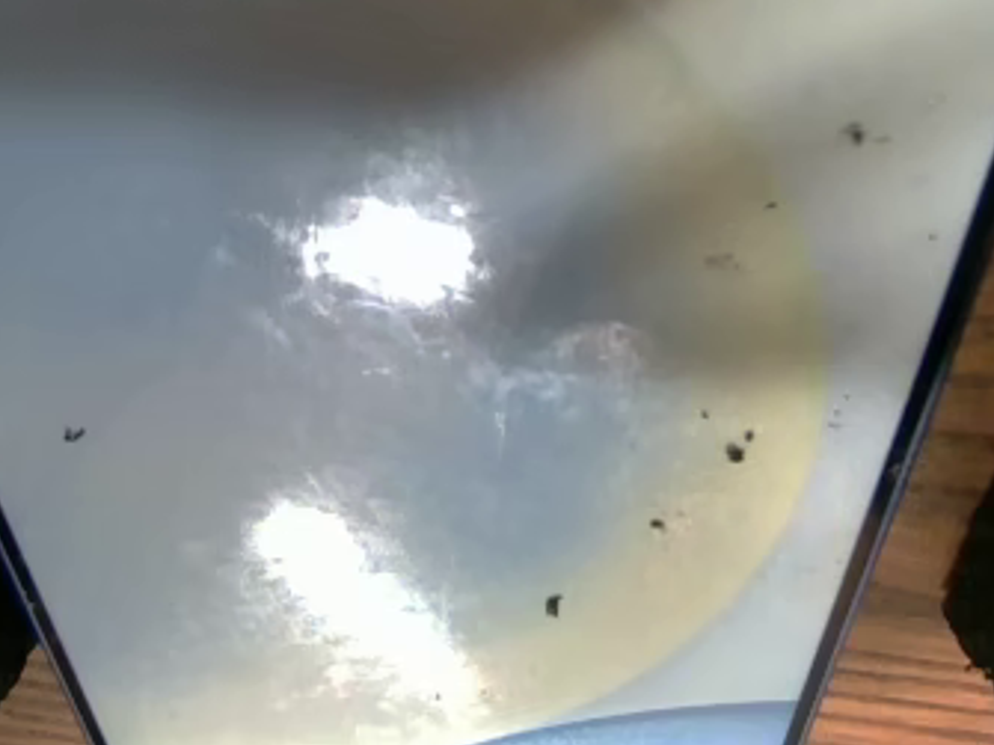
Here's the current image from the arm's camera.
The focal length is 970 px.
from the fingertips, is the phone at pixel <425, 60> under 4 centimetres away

no

